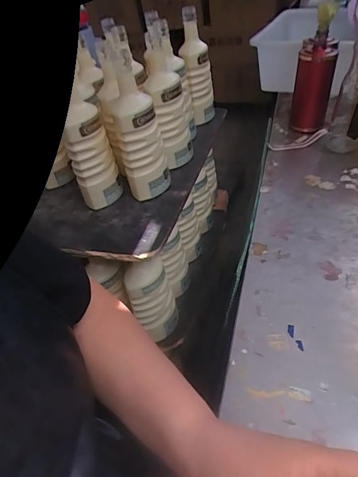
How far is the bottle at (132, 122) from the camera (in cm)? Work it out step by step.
Edge pixels: (116, 44), (152, 199)
Real span ~ 27.9 cm
Apparent span = sqrt((152 - 116)**2 + (199 - 44)**2) = 159 px
Focal length ~ 360 px
Depth = focal length * real span / apparent span = 360 * 27.9 / 159 = 63.2 cm
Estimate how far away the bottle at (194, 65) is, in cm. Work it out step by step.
Edge pixels: (182, 7), (209, 120)
Real span ~ 25.5 cm
Apparent span = sqrt((209 - 182)**2 + (120 - 7)**2) = 116 px
Depth = focal length * real span / apparent span = 360 * 25.5 / 116 = 79.1 cm
